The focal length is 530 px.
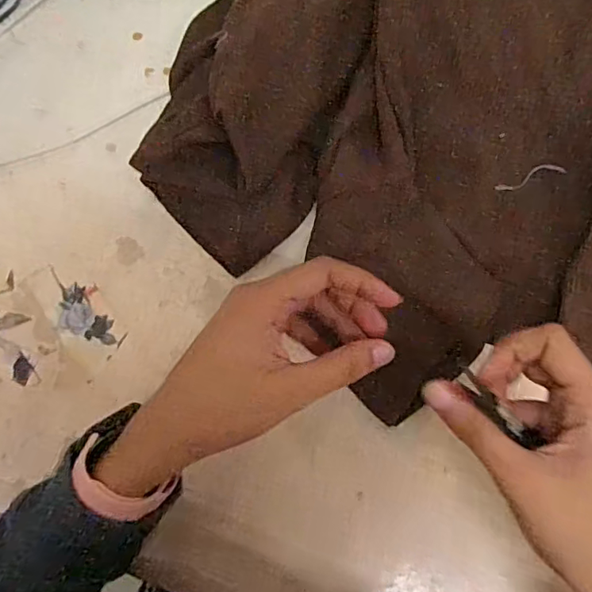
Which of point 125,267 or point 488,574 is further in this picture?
point 125,267

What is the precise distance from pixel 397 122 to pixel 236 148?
0.429ft

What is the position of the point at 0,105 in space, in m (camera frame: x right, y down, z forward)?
(-0.281, -0.185, 0.498)

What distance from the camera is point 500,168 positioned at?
405mm

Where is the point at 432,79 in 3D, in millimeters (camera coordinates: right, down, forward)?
(110, -175, 398)

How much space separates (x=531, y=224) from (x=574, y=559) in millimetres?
239

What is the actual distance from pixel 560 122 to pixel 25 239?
18.15 inches

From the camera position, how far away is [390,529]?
0.386m

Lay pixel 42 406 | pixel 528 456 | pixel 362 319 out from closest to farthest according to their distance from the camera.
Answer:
pixel 528 456
pixel 362 319
pixel 42 406

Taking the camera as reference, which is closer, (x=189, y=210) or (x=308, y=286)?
(x=308, y=286)

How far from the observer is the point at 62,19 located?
0.529 metres

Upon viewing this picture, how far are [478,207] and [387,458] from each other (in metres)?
0.202

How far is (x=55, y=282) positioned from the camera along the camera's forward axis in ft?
1.480

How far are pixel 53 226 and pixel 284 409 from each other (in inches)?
11.92

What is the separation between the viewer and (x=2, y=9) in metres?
0.534

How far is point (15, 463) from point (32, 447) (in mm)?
15

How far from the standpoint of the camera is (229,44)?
42.8 cm

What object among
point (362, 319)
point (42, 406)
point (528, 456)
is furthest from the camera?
point (42, 406)

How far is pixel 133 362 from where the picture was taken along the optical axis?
0.427 meters

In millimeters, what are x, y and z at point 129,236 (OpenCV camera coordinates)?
(-142, -55, 456)

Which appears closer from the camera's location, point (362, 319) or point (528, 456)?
point (528, 456)

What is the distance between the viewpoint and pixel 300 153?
0.428m

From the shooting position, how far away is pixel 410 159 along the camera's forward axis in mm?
402
